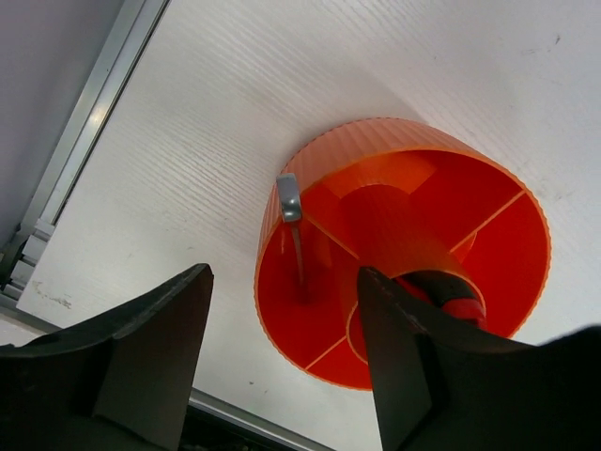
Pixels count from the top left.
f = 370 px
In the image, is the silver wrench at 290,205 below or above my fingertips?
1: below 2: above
2: above
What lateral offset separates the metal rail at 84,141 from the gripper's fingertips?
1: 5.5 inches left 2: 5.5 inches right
1: 5.5 inches left
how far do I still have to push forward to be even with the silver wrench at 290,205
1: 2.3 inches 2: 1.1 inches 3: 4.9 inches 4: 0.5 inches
4: 0.5 inches
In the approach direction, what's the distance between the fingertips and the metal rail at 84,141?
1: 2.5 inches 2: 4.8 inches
2: 4.8 inches
